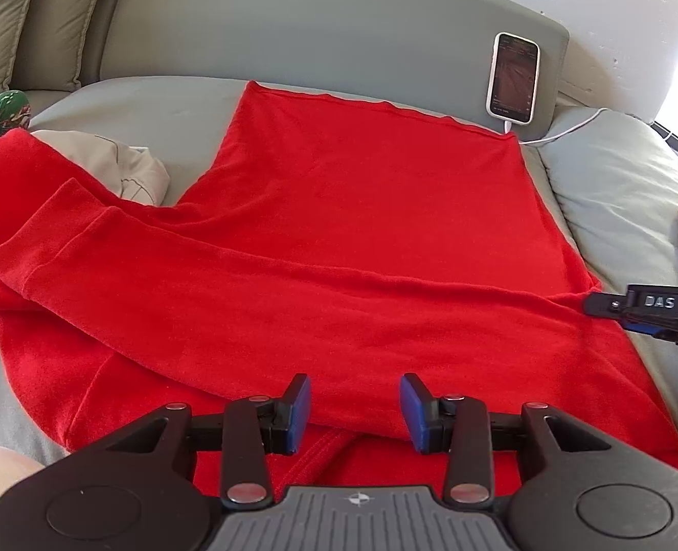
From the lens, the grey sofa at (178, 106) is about 44 cm away.
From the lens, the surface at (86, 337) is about 16 cm away.
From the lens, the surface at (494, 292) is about 24 cm away.
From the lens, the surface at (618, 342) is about 23 cm away.
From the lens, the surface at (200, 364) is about 17 cm away.
